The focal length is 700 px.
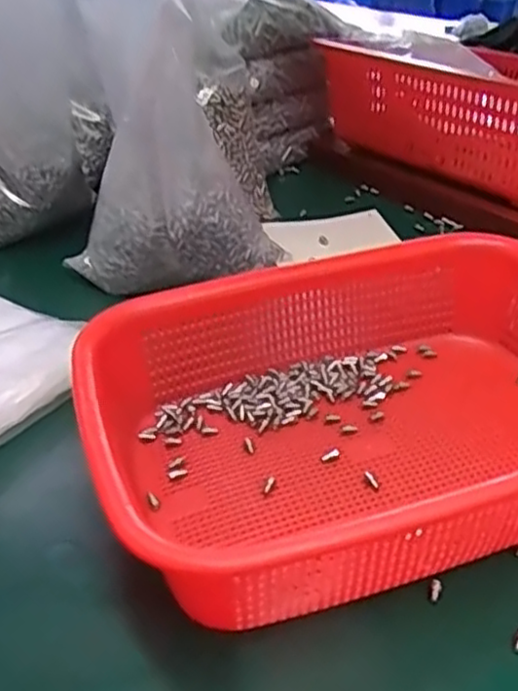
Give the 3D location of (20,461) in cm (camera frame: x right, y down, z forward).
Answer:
(-14.1, 6.9, 41.9)

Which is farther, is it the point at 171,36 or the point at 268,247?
the point at 268,247

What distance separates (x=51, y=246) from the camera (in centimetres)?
63.9

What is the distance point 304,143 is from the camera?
2.379 ft

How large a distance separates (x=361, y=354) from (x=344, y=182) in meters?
0.331

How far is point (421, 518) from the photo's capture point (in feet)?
0.858

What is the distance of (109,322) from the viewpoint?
382mm

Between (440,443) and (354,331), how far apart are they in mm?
99

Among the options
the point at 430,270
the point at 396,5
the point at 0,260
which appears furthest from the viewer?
the point at 396,5

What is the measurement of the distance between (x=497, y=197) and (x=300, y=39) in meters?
0.246

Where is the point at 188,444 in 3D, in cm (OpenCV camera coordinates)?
(-4.0, 5.7, 40.0)

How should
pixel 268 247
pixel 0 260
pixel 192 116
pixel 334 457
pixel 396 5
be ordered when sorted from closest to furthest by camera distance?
pixel 334 457 < pixel 192 116 < pixel 268 247 < pixel 0 260 < pixel 396 5

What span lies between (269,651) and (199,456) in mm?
117

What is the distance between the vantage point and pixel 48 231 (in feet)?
2.076

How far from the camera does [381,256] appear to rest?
42.8 centimetres

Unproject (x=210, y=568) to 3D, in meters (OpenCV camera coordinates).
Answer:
(-0.018, 0.081, 0.254)

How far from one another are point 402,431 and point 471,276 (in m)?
0.111

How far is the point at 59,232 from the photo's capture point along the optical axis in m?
0.641

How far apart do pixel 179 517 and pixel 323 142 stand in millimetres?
487

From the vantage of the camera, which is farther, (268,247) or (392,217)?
(392,217)

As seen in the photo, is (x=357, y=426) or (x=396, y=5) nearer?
(x=357, y=426)

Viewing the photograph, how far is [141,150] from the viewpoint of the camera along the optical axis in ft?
1.541

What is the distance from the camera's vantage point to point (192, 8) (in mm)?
528
